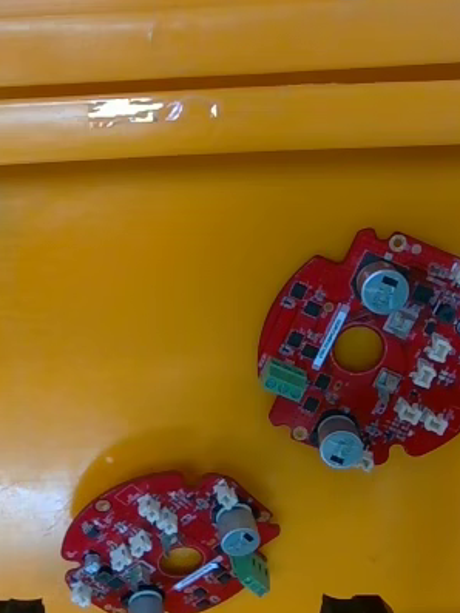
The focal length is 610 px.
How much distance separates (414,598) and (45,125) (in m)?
0.27

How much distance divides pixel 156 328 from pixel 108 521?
8.4 centimetres

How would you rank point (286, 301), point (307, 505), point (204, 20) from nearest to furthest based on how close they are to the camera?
point (204, 20), point (286, 301), point (307, 505)

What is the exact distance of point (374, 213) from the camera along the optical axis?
226 mm

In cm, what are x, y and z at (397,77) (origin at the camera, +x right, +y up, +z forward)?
(4.0, 5.5, 15.1)

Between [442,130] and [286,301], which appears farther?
[286,301]

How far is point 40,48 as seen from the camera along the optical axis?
0.457 feet

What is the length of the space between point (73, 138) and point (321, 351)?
130mm

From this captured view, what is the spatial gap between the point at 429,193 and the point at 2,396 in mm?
181

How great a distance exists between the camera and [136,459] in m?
0.25

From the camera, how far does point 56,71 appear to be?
141 millimetres

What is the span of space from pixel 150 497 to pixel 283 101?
16.3 cm

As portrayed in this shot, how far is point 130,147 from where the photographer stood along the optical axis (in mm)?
148

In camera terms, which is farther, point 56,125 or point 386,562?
point 386,562

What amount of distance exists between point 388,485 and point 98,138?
0.20 m

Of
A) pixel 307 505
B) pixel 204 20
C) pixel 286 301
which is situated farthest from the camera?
pixel 307 505

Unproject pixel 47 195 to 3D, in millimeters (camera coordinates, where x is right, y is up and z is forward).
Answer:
(-65, 39, 212)

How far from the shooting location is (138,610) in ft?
0.85

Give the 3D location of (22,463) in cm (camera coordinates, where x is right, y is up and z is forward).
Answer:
(-8.8, -6.7, 24.8)

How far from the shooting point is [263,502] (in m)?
0.27

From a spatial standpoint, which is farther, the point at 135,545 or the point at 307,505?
the point at 307,505

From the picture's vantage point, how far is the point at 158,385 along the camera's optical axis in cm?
24.1

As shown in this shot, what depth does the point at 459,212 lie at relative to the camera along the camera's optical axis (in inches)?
9.04
